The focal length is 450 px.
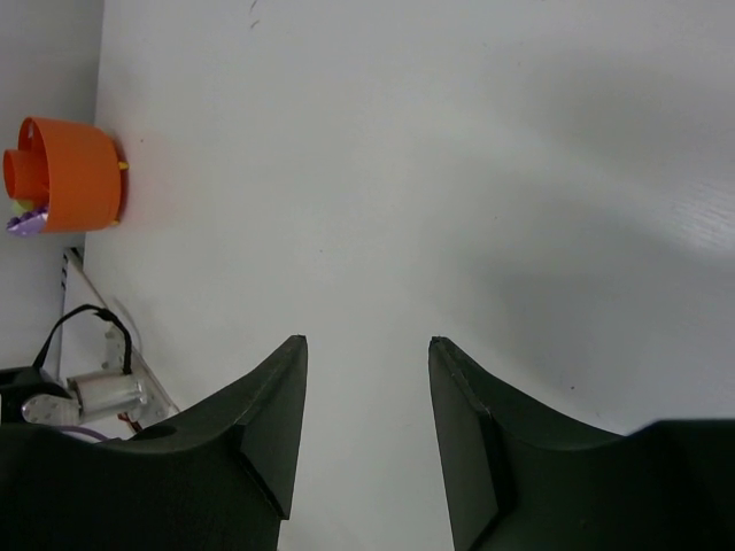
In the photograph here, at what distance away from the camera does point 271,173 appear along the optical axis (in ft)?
1.34

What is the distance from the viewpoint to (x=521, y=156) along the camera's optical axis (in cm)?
26.1

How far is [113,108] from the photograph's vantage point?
2.047 ft

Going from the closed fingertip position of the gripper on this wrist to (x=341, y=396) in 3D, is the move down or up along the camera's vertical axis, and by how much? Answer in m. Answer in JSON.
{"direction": "down", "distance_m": 0.075}

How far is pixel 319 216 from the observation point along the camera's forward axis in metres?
0.38

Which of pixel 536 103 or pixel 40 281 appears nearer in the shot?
pixel 536 103

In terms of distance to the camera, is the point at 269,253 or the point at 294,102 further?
the point at 269,253

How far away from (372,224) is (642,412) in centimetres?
20.9

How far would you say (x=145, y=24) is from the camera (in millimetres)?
541

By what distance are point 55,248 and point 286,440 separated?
2.976ft

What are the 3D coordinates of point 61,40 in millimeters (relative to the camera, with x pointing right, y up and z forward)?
(-465, 356, 661)

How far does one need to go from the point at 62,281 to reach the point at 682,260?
0.98m

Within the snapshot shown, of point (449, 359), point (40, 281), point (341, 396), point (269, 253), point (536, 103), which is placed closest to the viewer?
point (449, 359)

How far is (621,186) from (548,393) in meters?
0.12

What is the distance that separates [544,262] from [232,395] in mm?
210

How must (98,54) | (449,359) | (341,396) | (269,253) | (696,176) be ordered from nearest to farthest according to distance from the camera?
(449,359), (696,176), (341,396), (269,253), (98,54)

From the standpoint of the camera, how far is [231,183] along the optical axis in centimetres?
45.3

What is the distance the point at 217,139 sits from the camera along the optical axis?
18.21 inches

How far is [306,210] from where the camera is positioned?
1.264 ft

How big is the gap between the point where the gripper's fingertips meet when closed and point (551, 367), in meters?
0.16

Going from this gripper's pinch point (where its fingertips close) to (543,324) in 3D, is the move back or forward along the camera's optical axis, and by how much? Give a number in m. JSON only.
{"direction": "forward", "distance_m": 0.113}

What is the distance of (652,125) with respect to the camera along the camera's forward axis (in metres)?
0.22

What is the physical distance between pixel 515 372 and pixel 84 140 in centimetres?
59.3

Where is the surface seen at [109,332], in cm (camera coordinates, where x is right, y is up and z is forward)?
(-40.2, -7.7, 67.7)

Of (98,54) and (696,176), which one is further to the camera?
(98,54)

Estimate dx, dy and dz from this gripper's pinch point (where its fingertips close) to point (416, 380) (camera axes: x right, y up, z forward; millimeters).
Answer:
(32, -50, 178)

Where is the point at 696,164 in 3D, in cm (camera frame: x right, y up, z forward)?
(14.9, 5.4, 20.8)
